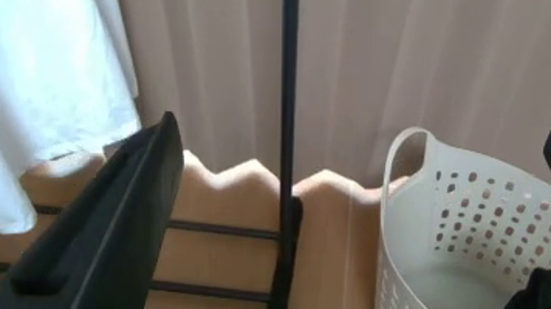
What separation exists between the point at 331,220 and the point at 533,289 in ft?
2.124

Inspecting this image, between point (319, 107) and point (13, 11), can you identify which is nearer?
point (13, 11)

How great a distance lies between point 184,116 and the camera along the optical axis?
47.41 inches

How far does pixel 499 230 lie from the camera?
0.982 m

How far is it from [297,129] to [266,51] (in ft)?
0.674

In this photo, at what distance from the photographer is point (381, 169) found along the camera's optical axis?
48.97 inches

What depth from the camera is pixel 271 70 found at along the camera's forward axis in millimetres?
1123

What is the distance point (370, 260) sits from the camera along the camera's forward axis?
3.762 feet

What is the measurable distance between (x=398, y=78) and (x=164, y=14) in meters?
0.493

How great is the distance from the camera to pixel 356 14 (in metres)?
1.011

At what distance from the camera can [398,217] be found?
36.58 inches

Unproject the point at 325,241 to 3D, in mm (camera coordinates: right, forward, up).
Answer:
(125, 1188, -207)

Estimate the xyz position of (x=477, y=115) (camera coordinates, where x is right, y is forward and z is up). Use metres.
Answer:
(0.458, 1.091, 0.089)

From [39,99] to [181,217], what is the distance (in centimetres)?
48.7

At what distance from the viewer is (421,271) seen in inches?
42.94

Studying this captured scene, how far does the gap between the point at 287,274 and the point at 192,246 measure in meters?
0.240

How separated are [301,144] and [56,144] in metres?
0.550

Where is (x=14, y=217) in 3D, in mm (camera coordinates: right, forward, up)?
(-404, 835, -99)

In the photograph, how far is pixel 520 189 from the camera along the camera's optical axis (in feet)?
2.976

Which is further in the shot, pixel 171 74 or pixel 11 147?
pixel 171 74
